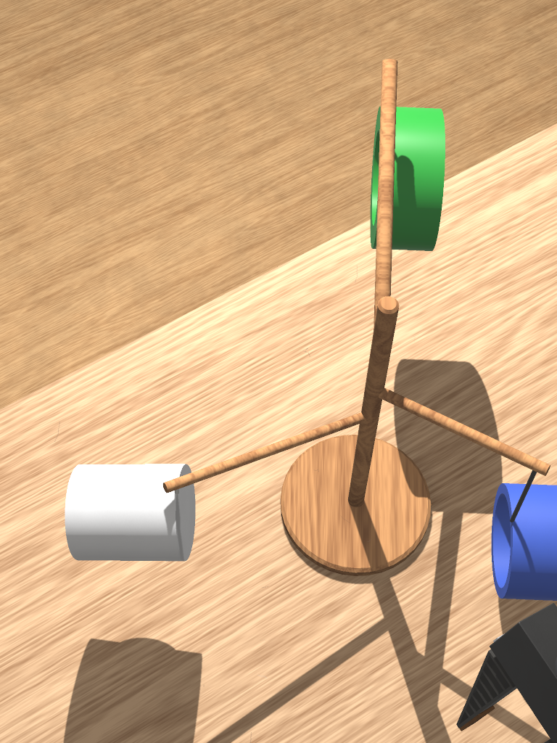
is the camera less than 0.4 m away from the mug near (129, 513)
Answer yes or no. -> No
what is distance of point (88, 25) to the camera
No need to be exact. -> 2.39 m
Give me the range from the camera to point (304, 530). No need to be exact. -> 1.02 m
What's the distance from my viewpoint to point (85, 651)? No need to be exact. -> 0.98 m
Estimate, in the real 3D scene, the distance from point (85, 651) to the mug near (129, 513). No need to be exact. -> 0.20 m
